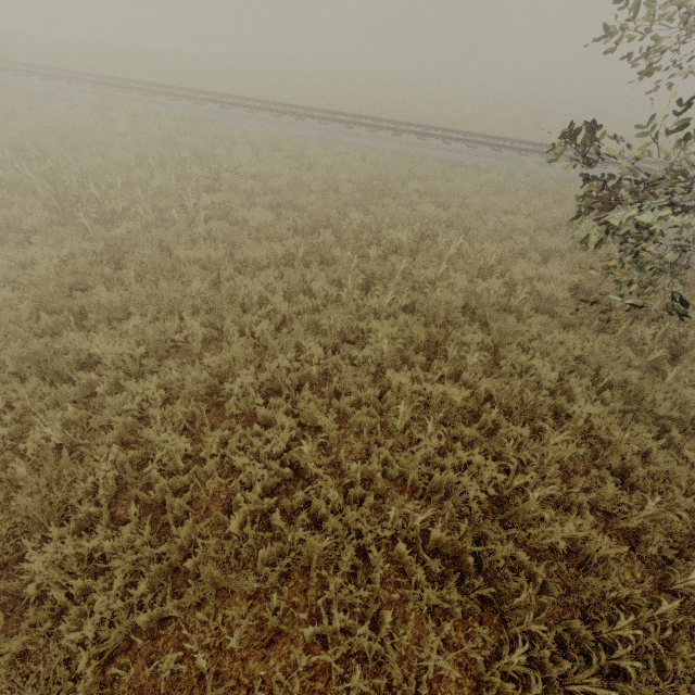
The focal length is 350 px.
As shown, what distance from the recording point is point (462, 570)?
379 centimetres

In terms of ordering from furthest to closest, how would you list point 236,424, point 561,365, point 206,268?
1. point 206,268
2. point 561,365
3. point 236,424

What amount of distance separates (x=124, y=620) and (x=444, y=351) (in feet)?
17.2

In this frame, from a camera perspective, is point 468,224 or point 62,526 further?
point 468,224

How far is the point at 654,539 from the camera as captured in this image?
4.00 m

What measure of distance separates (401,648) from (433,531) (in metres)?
1.06

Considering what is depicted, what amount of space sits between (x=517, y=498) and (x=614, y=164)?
56.0ft

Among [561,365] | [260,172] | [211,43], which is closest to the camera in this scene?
[561,365]

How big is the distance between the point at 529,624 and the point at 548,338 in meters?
4.47

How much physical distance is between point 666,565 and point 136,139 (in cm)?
1709

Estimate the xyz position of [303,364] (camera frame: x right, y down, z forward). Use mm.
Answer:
(-687, 263, 5426)

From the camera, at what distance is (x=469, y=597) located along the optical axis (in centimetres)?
351

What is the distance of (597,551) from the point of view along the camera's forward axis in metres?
3.90

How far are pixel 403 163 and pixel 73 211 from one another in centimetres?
1018

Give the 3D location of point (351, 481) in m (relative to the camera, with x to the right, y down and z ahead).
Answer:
(0.05, 1.69, 4.39)

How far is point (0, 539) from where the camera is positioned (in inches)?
134

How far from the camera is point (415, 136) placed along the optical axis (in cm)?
1530

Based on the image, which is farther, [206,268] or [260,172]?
[260,172]

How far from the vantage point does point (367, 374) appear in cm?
559

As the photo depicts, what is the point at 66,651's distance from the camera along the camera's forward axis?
303 cm

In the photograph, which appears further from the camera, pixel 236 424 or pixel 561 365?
pixel 561 365
